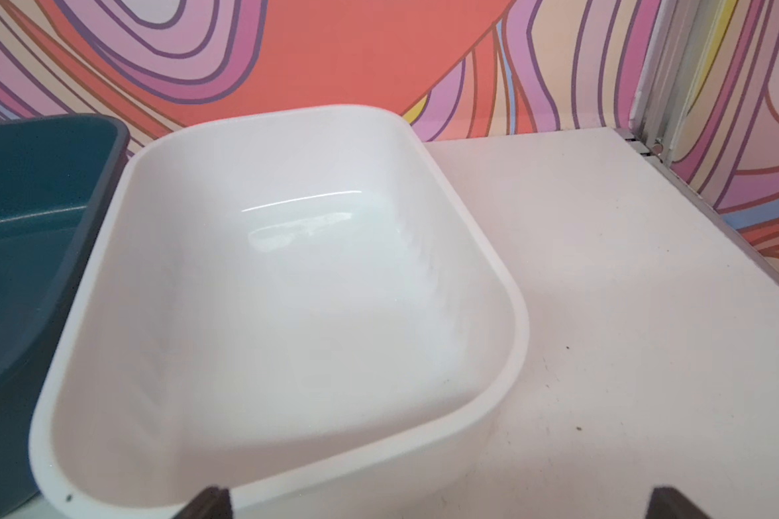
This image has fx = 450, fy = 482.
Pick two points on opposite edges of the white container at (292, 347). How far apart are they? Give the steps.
Physical span ≈ 16.7 cm
Edges: (73, 303), (526, 346)
Apparent span = √((526 − 73)² + (346 − 303)²) = 455 px
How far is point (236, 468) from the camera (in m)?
0.185
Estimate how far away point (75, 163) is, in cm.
30.8
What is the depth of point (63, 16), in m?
0.353
